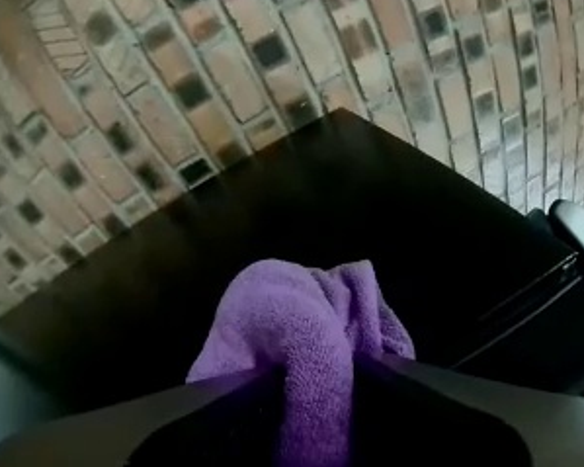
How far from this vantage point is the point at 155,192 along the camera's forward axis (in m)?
0.446

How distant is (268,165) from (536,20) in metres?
0.545

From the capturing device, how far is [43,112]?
0.348 meters

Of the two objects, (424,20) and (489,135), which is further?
(489,135)

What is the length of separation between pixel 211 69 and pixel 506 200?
2.107 ft

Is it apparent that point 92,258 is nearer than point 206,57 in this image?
No

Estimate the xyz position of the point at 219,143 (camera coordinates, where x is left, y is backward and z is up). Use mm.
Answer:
(108, -418, 131)

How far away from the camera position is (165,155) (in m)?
0.416

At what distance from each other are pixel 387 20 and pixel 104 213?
1.759 feet

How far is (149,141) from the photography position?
40.1 cm

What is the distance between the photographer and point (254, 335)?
10.3cm

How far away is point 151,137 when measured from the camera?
0.399m

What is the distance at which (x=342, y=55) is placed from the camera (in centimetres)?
36.9

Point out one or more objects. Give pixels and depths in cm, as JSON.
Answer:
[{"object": "purple cloth", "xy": [293, 305], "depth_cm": 10.2}]

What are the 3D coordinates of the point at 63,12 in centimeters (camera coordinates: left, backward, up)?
(31.4, -28.0, 28.6)

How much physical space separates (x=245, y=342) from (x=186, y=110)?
37.5 cm

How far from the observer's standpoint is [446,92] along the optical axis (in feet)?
1.357

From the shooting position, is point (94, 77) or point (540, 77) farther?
point (540, 77)
